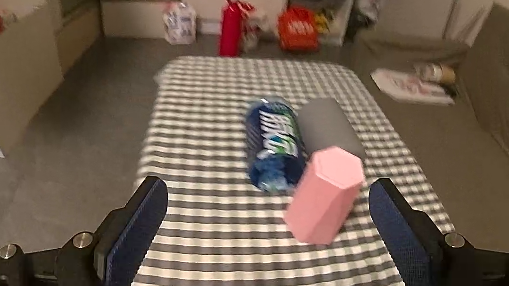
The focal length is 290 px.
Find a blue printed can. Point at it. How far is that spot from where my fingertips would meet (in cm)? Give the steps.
Where the fingertips would meet: pixel (267, 178), depth ≈ 13.1 cm
Blue printed can: pixel (274, 140), depth ≈ 32.0 cm
Ahead = object depth - fingertip depth = 32.0 - 13.1 = 18.9 cm
Right of the fingertips ≈ 0.7 cm
Down from the fingertips ≈ 0.7 cm
Straight-line distance = √(ahead² + right² + down²) = √(18.9² + 0.7² + 0.7²) = 18.9 cm
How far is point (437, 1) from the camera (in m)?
1.435
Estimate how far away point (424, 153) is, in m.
0.751
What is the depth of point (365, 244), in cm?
28.8
